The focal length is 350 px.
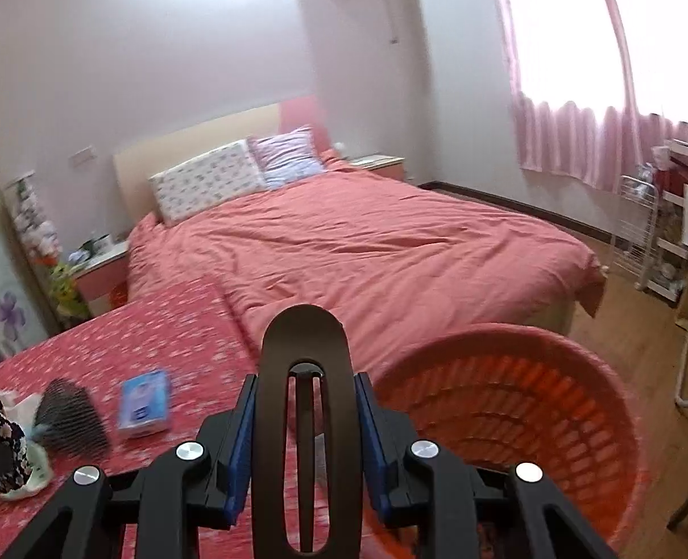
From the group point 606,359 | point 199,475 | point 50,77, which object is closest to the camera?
point 199,475

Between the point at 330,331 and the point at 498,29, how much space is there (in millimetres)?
2849

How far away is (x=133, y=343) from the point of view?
402mm

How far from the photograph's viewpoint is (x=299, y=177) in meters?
2.181

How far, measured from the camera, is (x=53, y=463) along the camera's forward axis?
0.734 feet

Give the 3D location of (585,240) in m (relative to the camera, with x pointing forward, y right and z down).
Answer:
(1.960, 1.644, -0.281)

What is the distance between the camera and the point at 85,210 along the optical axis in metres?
1.836

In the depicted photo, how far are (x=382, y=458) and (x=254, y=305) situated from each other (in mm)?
867

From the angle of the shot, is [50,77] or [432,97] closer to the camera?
[50,77]

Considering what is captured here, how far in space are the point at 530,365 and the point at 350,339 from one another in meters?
0.456

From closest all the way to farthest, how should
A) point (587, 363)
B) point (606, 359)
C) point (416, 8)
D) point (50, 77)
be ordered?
1. point (587, 363)
2. point (606, 359)
3. point (50, 77)
4. point (416, 8)

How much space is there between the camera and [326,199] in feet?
5.727

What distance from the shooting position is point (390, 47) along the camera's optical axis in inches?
99.66

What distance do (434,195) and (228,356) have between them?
1429mm

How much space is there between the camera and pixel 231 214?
181.5cm

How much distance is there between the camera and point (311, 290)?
97.3 centimetres

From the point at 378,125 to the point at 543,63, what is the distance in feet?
4.819

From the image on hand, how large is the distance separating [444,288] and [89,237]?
2244 millimetres

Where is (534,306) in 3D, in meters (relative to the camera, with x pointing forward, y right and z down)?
(0.834, 0.509, 0.065)

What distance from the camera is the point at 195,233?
1671 mm

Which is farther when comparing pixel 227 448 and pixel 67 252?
pixel 67 252

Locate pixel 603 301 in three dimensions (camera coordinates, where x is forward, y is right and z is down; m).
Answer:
(1.400, 1.307, 0.088)
